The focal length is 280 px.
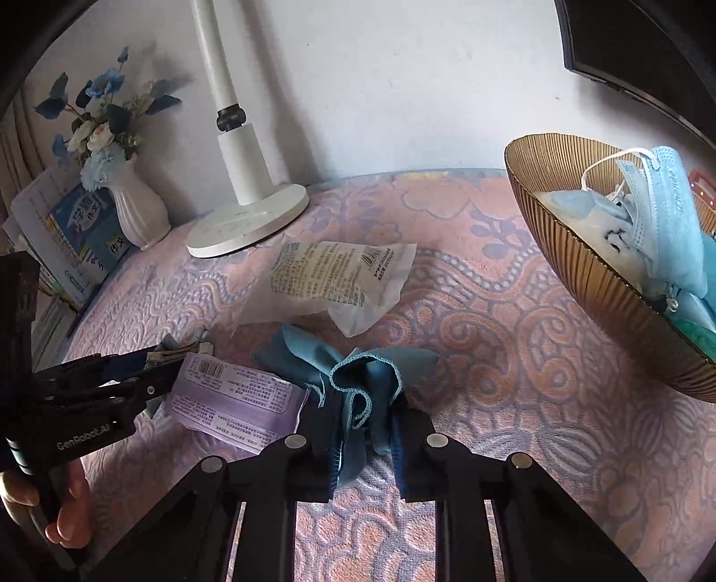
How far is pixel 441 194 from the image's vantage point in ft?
0.80

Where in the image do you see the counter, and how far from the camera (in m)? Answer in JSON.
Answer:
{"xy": [492, 314], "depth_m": 0.150}

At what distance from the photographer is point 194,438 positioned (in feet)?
0.44

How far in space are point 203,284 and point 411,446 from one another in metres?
0.24

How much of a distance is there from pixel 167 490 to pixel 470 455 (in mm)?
170

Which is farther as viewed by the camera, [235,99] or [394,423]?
[235,99]

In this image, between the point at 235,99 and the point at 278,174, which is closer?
the point at 235,99

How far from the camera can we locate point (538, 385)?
0.382 feet

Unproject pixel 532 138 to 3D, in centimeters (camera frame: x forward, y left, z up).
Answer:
(15.9, -14.1, 14.8)

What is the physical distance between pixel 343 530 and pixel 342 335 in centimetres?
10.7

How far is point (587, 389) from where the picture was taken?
10.5cm

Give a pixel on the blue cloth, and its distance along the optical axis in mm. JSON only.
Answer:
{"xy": [358, 376], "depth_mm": 111}

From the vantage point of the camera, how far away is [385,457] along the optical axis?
11.4cm

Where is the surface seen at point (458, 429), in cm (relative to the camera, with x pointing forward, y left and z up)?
(11.5, -4.5, -5.2)

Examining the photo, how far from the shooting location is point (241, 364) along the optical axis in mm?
164

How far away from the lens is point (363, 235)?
0.22 meters

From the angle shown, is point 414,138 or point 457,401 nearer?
point 457,401

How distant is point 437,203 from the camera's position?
0.764 feet

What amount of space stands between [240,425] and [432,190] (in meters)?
0.26
